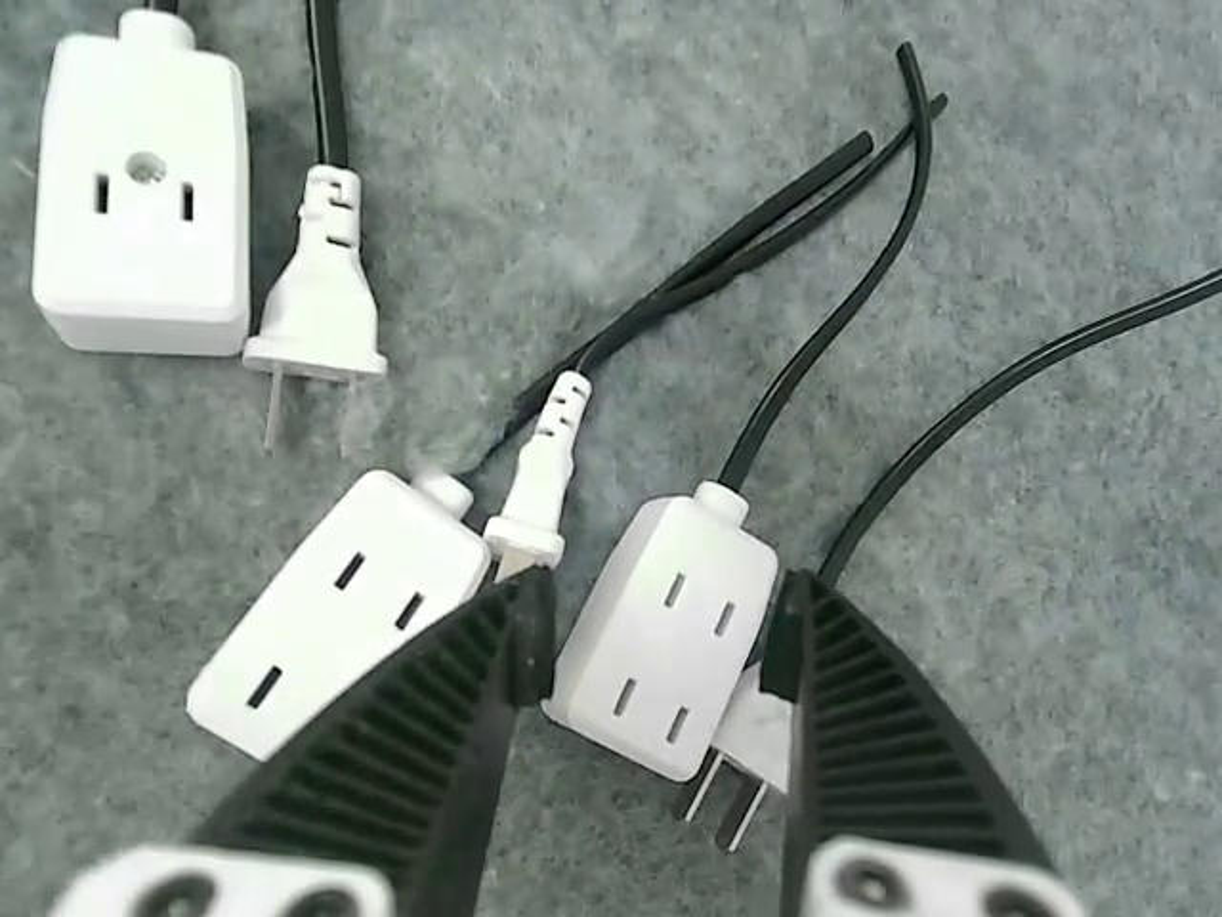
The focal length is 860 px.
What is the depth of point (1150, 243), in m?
0.245
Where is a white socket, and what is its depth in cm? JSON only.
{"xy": [667, 640], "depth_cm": 15.8}
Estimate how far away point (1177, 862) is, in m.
0.222
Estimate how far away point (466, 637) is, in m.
0.111
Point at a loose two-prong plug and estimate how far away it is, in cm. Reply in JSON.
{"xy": [316, 304], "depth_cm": 14.7}
